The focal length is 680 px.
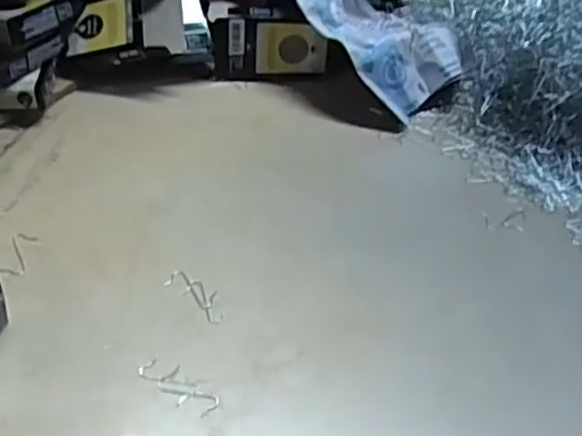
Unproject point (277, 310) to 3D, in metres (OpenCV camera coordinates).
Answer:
(-0.009, 0.058, 0.426)

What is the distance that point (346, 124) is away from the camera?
0.576m

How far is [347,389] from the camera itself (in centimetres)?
38.6

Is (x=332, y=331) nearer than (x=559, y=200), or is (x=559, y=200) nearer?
(x=332, y=331)

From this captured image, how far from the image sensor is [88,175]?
0.496 metres

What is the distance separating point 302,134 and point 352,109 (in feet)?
0.184

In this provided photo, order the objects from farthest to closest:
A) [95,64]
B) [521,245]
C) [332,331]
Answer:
[95,64]
[521,245]
[332,331]

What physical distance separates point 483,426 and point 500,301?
100 mm

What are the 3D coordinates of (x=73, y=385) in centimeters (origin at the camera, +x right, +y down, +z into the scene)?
(-12.1, 9.3, 37.7)

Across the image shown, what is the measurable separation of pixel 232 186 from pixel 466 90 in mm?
252

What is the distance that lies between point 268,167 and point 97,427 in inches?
9.56

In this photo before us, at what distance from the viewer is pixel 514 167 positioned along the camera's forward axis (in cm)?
54.6

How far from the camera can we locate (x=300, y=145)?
21.75 inches

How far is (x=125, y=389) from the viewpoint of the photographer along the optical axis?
0.376m

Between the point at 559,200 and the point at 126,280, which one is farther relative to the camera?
the point at 559,200

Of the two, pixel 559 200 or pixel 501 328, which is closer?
pixel 501 328

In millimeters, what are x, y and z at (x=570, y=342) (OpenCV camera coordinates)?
(177, 79, 432)

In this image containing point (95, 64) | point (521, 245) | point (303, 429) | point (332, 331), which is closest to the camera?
point (303, 429)

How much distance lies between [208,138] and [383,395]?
261 millimetres

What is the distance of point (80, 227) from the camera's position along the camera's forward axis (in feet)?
1.509

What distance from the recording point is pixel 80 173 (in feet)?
1.632

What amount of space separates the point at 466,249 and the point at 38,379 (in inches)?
11.53

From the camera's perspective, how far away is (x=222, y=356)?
1.304 ft
